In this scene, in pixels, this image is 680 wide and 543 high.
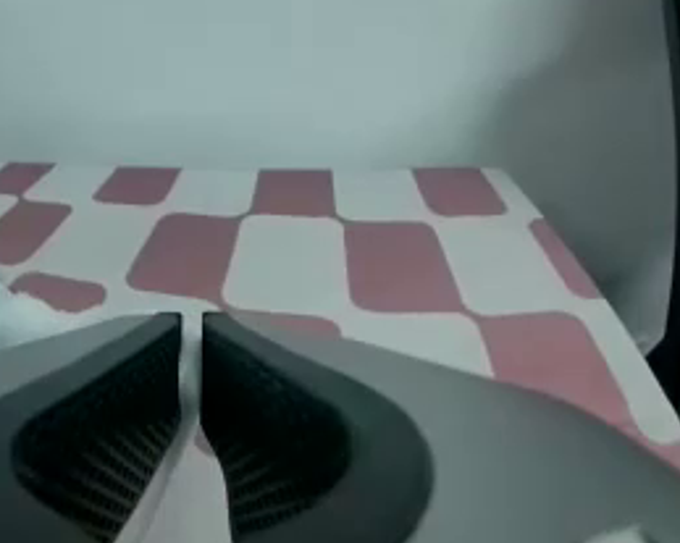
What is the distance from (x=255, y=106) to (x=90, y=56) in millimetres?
187

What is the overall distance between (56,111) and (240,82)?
0.727 ft

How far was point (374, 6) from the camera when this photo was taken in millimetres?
313

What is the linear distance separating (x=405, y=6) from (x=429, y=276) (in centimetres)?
23.8

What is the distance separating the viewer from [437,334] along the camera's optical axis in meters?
0.230

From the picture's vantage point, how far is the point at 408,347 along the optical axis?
0.222 meters

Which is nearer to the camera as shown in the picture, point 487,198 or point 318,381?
point 318,381

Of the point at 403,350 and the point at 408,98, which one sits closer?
the point at 403,350

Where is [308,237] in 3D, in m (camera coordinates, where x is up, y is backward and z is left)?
(0.023, -0.283, 0.021)

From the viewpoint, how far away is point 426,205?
32.2cm

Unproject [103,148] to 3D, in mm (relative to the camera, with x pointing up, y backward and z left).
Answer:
(125, -369, 257)

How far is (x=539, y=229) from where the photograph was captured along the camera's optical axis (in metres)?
0.304

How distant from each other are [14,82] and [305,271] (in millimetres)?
395

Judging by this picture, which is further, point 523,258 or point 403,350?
point 523,258

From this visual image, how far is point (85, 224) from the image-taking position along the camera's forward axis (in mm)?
263

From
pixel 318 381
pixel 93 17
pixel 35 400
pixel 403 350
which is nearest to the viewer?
pixel 35 400

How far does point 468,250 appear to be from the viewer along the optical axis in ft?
0.929

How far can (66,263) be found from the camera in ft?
0.756

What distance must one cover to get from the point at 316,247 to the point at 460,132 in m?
0.225

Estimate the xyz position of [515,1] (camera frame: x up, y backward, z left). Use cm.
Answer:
(22.9, -32.4, -18.4)

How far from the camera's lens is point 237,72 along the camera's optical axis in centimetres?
33.6

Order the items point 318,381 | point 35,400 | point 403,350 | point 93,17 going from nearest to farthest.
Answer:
point 35,400 < point 318,381 < point 403,350 < point 93,17

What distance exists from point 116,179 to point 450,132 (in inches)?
13.12
